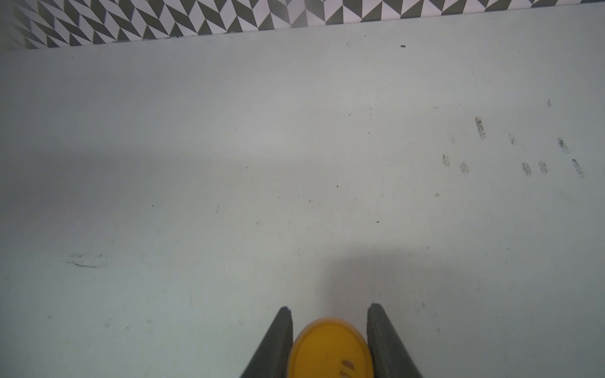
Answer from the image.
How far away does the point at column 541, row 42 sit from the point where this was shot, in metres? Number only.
0.225
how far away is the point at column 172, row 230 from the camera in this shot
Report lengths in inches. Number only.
6.4
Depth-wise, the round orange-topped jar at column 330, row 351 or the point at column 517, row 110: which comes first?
round orange-topped jar at column 330, row 351
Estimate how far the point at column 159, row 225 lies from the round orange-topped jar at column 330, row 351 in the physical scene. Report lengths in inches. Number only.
6.2
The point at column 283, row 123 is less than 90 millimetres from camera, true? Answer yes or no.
no
